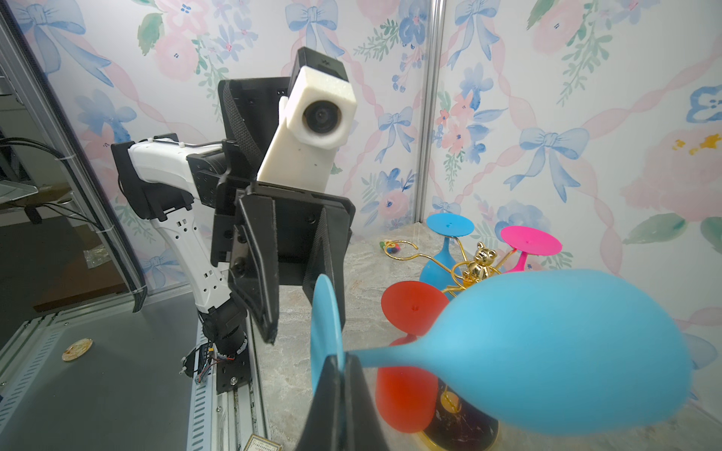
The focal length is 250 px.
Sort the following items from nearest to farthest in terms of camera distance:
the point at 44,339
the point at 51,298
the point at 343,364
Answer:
the point at 343,364, the point at 44,339, the point at 51,298

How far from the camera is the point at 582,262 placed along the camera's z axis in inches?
23.31

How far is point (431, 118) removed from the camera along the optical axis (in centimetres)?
90.1

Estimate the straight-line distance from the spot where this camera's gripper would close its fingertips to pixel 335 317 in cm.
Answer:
1.8

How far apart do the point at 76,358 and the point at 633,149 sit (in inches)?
49.87

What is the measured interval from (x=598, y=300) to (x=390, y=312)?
0.17 metres

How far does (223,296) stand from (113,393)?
30.4 cm

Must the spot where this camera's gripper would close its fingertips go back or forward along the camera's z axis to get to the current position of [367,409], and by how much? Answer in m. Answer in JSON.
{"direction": "back", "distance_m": 0.028}

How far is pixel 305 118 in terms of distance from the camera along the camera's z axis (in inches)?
5.80

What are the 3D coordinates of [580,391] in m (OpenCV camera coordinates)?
(0.100, 0.066, 0.107)

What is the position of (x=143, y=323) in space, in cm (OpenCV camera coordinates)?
(-54.1, 24.6, 67.8)

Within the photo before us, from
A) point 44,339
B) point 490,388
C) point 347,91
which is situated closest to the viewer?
point 490,388

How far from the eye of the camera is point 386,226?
1.06m

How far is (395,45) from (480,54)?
0.24m

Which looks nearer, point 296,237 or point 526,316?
point 526,316

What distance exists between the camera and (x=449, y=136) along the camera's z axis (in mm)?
859

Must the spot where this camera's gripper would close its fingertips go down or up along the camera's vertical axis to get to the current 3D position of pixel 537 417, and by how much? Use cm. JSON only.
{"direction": "down", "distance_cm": 2.8}

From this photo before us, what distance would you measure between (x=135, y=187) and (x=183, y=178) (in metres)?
0.15

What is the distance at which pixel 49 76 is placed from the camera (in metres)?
0.53

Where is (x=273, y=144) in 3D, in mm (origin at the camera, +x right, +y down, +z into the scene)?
(-48, -50, 167)

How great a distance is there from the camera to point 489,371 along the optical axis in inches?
4.54

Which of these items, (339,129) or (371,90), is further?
(371,90)

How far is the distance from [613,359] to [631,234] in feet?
1.99

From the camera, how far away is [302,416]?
0.47 m

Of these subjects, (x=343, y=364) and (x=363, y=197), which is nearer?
(x=343, y=364)

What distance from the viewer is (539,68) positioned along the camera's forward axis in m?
0.58

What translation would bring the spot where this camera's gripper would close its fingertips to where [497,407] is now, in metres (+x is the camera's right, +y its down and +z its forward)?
(0.070, 0.028, 0.021)
